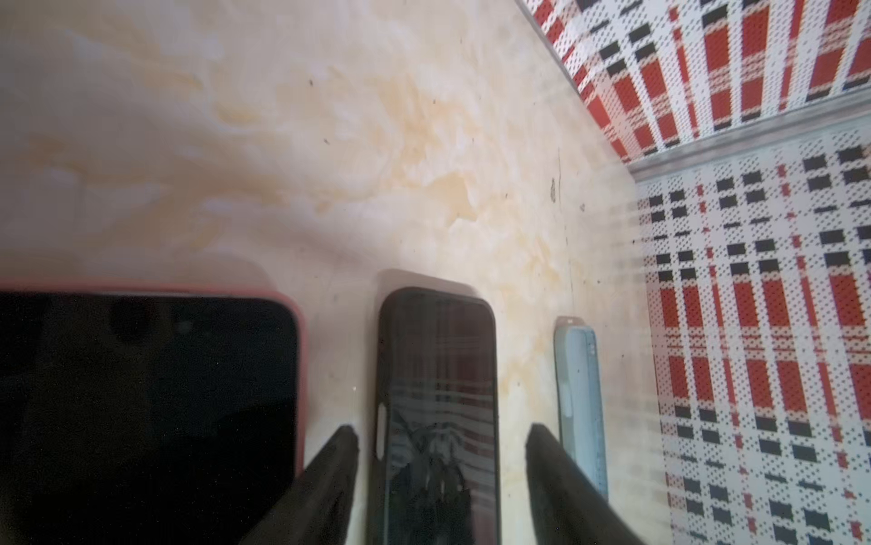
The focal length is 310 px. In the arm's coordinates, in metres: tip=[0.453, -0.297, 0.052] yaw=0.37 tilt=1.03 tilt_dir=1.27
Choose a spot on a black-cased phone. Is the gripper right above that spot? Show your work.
Black-cased phone: at (437, 401)
Going straight down, the gripper lands at: (388, 434)
Error right in the image ≈ 0.025 m
Error up in the image ≈ 0.007 m
Image right, in the arm's axes = (cos(yaw), sin(yaw)) = (cos(0.37), sin(0.37)) = (0.932, 0.362)
Image up, in the arm's axes = (-sin(yaw), cos(yaw)) = (-0.362, 0.932)
Move = error right × image right + error up × image up = 0.025 × (0.932, 0.362) + 0.007 × (-0.362, 0.932) = (0.021, 0.016) m
Goal = tip + move = (0.453, -0.297) + (0.021, 0.016) = (0.474, -0.281) m
Length of the move = √(0.021² + 0.016²) = 0.026 m
Lined up (within 0.02 m)? 0.026 ≥ 0.02, so no
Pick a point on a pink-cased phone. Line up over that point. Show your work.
Pink-cased phone: at (141, 401)
Going straight down, the gripper lands at: (388, 434)
Error right in the image ≈ -0.068 m
Error up in the image ≈ 0.016 m
Image right, in the arm's axes = (cos(yaw), sin(yaw)) = (cos(0.37), sin(0.37)) = (0.932, 0.362)
Image up, in the arm's axes = (-sin(yaw), cos(yaw)) = (-0.362, 0.932)
Move = error right × image right + error up × image up = -0.068 × (0.932, 0.362) + 0.016 × (-0.362, 0.932) = (-0.069, -0.010) m
Goal = tip + move = (0.453, -0.297) + (-0.069, -0.010) = (0.384, -0.307) m
Length of the move = √((-0.069)² + (-0.010)²) = 0.070 m
Lined up to begin with (within 0.02 m)? 0.070 ≥ 0.02, so no
